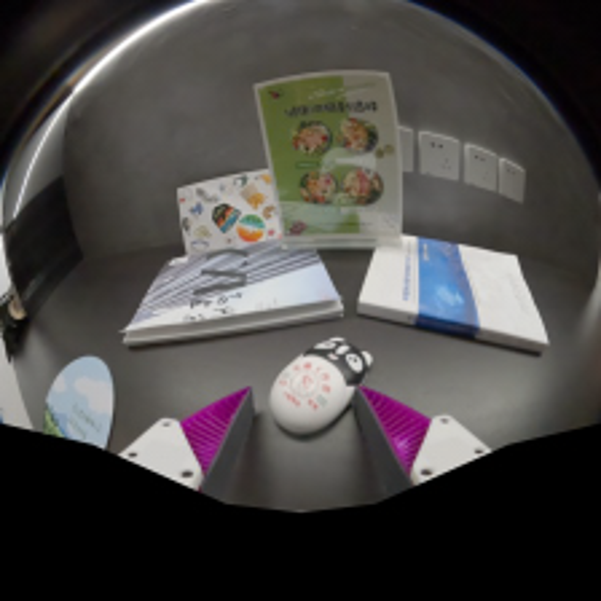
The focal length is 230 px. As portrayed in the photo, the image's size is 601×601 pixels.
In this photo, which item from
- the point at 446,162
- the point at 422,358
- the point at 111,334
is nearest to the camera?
the point at 422,358

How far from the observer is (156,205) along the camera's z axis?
47.5 centimetres

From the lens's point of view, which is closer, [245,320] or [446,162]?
[245,320]

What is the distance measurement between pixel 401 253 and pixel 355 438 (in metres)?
0.288

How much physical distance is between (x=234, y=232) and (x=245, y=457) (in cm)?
40.0

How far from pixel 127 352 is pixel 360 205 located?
1.374 feet

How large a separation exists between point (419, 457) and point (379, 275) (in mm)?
264

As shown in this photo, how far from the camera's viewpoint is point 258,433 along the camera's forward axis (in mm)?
174

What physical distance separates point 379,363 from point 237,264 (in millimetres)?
275

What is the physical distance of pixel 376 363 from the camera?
22.2 cm

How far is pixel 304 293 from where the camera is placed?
30.1 cm

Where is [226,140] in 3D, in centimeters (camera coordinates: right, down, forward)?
(-14.8, -31.8, 37.2)

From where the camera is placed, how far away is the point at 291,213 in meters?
0.383

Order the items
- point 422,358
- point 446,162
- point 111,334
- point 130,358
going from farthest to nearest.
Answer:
1. point 446,162
2. point 111,334
3. point 130,358
4. point 422,358

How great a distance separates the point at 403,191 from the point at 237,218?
32.9 centimetres

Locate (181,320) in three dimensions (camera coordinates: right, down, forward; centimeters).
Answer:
(-14.5, 2.5, 25.7)

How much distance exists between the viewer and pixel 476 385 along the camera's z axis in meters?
0.177

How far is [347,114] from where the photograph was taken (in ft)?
0.851

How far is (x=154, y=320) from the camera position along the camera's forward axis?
0.923 ft

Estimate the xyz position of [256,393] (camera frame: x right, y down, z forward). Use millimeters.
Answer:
(-42, 88, 207)

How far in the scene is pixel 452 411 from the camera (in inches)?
6.42

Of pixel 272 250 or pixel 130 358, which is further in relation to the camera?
pixel 272 250

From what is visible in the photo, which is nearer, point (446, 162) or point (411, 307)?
point (411, 307)
